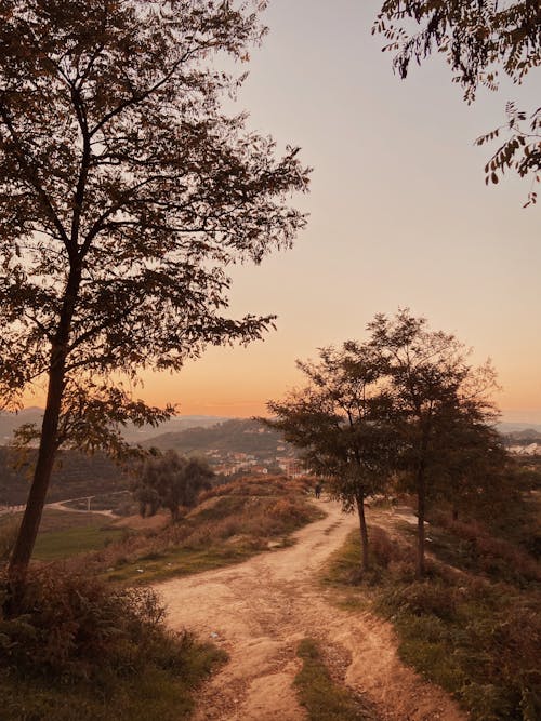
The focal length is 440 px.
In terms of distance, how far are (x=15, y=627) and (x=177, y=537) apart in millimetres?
23185

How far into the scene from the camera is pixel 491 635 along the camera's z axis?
25.8 feet

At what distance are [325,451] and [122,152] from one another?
1317 cm

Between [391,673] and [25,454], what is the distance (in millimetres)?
7848

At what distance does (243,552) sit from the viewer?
2267 cm

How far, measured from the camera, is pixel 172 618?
42.3 ft

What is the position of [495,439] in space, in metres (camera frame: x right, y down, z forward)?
(10.57, 3.72, 20.50)

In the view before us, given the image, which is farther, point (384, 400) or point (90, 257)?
point (384, 400)

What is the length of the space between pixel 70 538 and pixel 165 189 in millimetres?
64860

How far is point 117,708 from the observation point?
20.8ft

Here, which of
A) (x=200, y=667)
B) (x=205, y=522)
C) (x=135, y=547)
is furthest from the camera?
(x=205, y=522)

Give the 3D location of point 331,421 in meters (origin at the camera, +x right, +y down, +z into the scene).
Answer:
(2.50, 2.47, 17.78)

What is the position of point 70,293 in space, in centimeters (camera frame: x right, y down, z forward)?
(-359, -121, 782)

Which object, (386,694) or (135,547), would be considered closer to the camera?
(386,694)

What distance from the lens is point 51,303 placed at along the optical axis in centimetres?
748

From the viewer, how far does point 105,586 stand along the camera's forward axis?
890cm

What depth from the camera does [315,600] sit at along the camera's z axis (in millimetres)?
14969

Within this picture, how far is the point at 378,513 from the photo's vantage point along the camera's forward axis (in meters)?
36.0

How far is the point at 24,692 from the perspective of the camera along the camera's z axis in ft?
19.2

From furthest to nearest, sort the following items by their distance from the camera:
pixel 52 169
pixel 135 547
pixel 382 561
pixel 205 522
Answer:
pixel 205 522
pixel 135 547
pixel 382 561
pixel 52 169

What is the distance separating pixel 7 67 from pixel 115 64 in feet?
5.84

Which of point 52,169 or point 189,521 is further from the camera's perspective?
point 189,521

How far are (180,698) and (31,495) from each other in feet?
14.3
